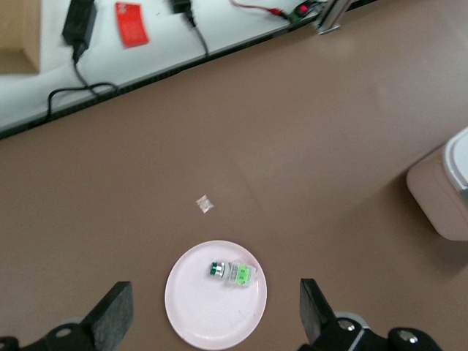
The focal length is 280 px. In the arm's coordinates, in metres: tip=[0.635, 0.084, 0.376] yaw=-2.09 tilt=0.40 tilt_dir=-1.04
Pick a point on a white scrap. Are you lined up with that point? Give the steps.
White scrap: pixel (204, 205)
Going straight down, the gripper lands at: (190, 264)
Error right in the picture ≈ 0.026 m
Error up in the picture ≈ 0.113 m
Picture right, in the arm's axes = (cos(yaw), sin(yaw)) = (cos(-2.09), sin(-2.09)) = (-0.496, -0.868)
Picture up, in the arm's axes = (-sin(yaw), cos(yaw)) = (0.868, -0.496)
Move = error right * picture right + error up * picture up = 0.026 * (-0.496, -0.868) + 0.113 * (0.868, -0.496) = (0.085, -0.079) m
New position = tip + move = (0.635, 0.084) + (0.085, -0.079) = (0.720, 0.005) m
Length of the move = sqrt(0.085^2 + (-0.079)^2) = 0.116 m
Lined up (within 0.02 m)? 0.116 >= 0.02, so no
